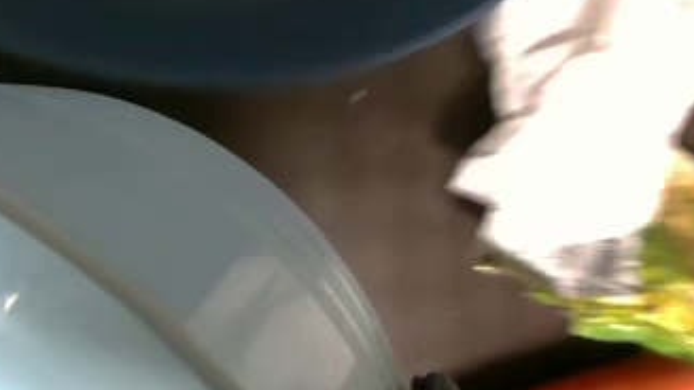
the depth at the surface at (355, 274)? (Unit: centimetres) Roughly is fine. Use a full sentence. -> In this image, the depth of the surface at (355, 274) is roughly 19 centimetres.
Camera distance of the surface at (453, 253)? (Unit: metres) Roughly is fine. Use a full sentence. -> The surface at (453, 253) lies at roughly 0.20 metres from the camera.
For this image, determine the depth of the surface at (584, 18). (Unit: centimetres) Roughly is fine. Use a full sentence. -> In camera coordinates, the surface at (584, 18) has a depth of 17 centimetres.
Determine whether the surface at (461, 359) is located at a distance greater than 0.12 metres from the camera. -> yes
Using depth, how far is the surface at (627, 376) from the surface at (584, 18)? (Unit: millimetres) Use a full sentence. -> distance from the surface at (627, 376) to the surface at (584, 18) is roughly 104 millimetres
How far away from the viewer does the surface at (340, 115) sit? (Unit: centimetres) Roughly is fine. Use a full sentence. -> From where the picture was taken, the surface at (340, 115) is about 18 centimetres away.
